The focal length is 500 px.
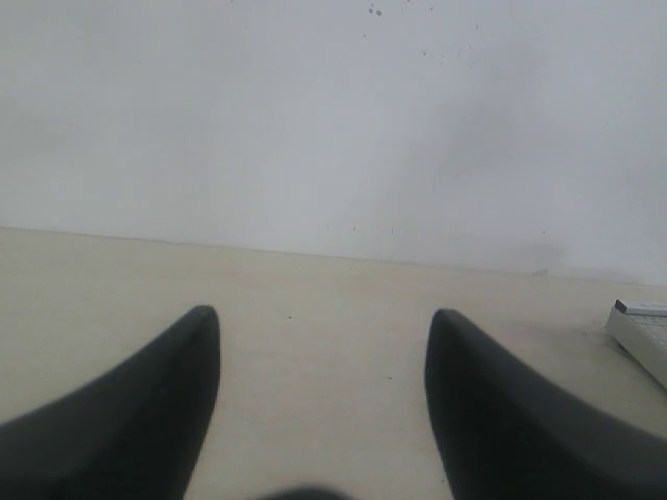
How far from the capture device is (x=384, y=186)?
2.178 ft

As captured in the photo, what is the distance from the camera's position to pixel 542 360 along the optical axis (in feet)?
1.742

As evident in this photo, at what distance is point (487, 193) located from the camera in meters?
0.673

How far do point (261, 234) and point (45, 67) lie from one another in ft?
1.061

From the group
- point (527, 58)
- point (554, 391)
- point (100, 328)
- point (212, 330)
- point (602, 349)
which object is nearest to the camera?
point (554, 391)

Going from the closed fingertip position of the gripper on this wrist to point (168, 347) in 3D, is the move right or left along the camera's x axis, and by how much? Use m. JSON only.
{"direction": "left", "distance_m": 0.029}

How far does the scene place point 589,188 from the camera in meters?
0.675

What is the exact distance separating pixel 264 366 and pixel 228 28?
379 millimetres

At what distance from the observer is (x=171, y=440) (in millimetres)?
86

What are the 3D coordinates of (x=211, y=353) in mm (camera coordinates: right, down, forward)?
(-25, 27, 109)

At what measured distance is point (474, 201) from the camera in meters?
0.677

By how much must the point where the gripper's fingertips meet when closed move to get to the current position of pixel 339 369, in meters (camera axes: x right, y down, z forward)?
(0.013, 0.108, 0.362)

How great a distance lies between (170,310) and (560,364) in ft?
1.365

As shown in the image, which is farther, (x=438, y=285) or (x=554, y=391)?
(x=438, y=285)

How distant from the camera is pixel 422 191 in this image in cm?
66.8

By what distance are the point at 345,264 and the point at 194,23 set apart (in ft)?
1.166

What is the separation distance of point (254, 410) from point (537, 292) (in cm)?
43.1

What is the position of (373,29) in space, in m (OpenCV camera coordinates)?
(0.055, -0.230, 0.587)

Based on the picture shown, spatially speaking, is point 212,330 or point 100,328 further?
point 100,328

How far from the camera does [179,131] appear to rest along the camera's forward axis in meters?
0.626

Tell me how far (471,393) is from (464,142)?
58.8 centimetres

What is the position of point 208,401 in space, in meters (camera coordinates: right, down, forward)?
(-0.026, 0.038, 0.110)

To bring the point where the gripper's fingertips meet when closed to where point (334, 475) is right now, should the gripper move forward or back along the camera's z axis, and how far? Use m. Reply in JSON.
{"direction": "forward", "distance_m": 0.249}

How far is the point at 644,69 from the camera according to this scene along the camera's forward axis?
61.5 cm

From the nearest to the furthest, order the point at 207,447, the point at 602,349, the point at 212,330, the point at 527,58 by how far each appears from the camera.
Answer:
1. the point at 212,330
2. the point at 207,447
3. the point at 602,349
4. the point at 527,58

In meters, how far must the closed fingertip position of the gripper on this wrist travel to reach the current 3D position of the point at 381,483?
0.295
